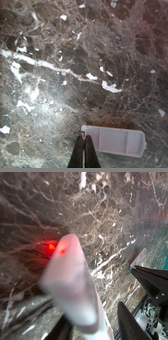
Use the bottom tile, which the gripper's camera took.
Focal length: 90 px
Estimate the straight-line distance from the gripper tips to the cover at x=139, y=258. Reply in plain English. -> The gap between the jaw tips and the cover at x=139, y=258 is about 7.2 inches.
